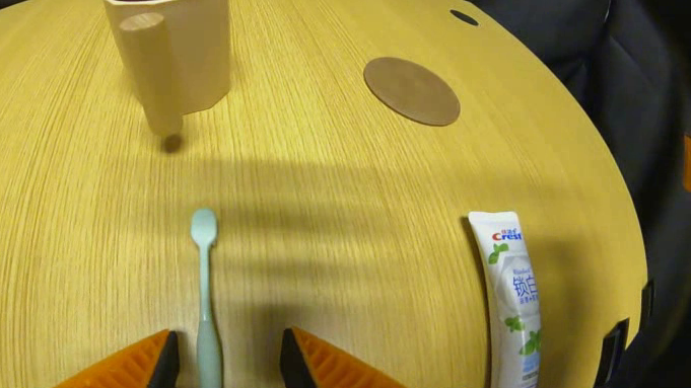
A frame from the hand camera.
**Question:** Estimate the distance between the camera and the spot at (x=401, y=85). In millimeters, please. Number only.
**Answer:** 266

**Question:** i need the depth for the spot at (x=393, y=323)
In millimeters, please. Number only.
**Answer:** 162

**Question:** Tell me the distance between the spot at (x=473, y=81) and the spot at (x=401, y=85). In millimeters, please. Number only.
**Answer:** 114

**Question:** At what distance from the camera does the spot at (x=235, y=216) appear? In millimeters, please. Number only.
**Answer:** 165

**Question:** Give the depth of the spot at (x=340, y=214) relative to the camera. In millimeters, please. Number only.
**Answer:** 185

